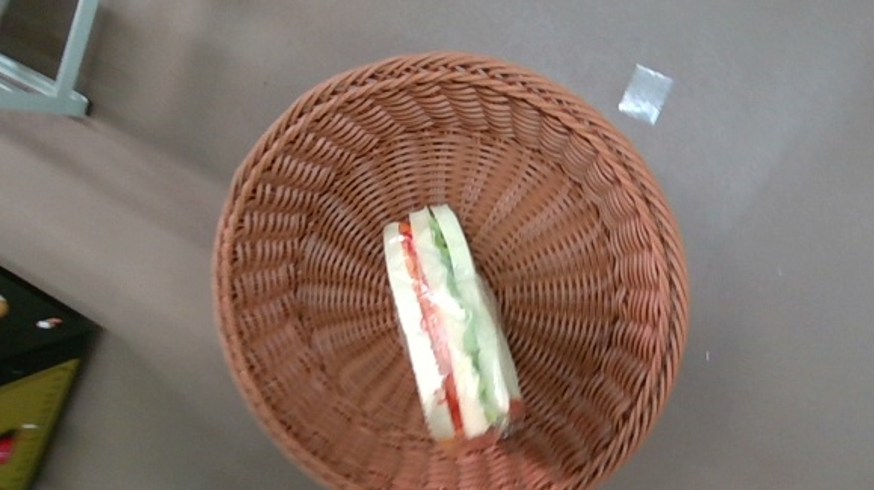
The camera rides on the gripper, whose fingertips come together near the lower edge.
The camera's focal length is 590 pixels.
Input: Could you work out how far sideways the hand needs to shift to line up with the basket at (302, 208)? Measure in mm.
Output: The lateral move that lines the hand up with the basket is 111 mm left.
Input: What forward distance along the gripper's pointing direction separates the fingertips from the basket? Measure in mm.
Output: Along the gripper's pointing direction, the basket lies ahead of the fingertips by 245 mm.
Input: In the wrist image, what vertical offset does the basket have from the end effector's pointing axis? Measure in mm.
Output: In the gripper frame, the vertical correction needed to align with the basket is 70 mm up.
